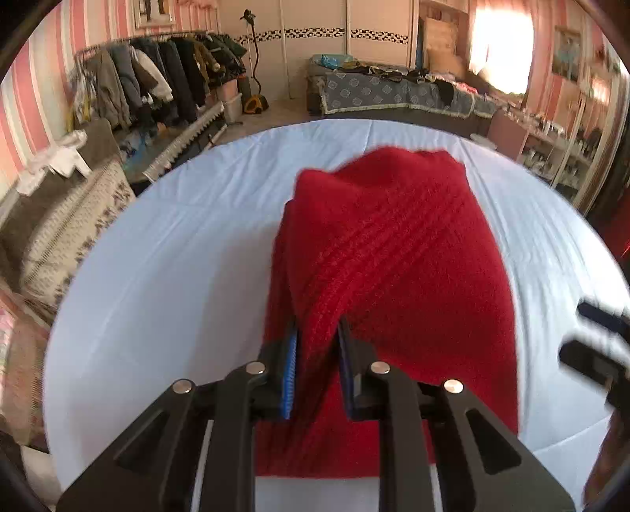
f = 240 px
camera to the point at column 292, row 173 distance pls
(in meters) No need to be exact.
0.38 meters
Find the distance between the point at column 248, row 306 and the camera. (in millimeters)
231 millimeters
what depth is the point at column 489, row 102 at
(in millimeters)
1458 millimeters
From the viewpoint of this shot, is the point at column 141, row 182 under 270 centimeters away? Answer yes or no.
yes
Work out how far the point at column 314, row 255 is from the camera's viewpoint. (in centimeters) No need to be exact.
13 centimeters
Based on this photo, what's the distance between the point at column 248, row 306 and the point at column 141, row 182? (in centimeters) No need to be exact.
155 centimeters
